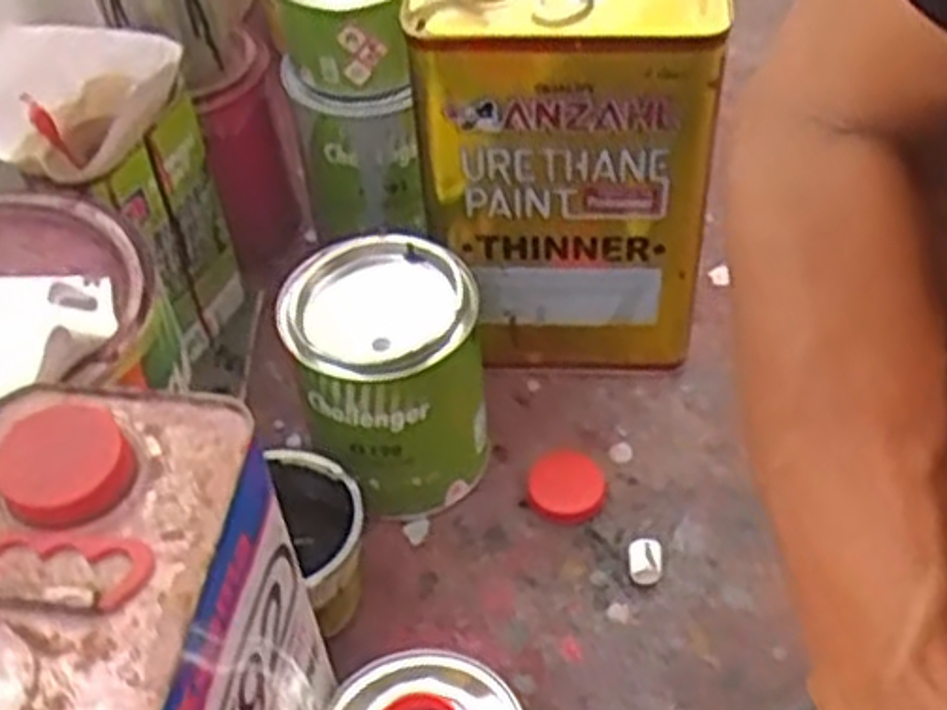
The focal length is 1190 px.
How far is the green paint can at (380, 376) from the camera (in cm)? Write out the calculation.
Edges: (380, 234), (380, 517)
Real size ≈ 16.6 cm
Apparent size = 517 - 234 = 283 px
Distance from the camera = focal length · real size / apparent size = 1190 · 16.6 / 283 = 69.8 cm
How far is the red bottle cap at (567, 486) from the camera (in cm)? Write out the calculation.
Edges: (526, 487), (608, 487)
Real size ≈ 5.0 cm
Apparent size = 608 - 526 = 82 px
Distance from the camera = focal length · real size / apparent size = 1190 · 5.0 / 82 = 72.6 cm
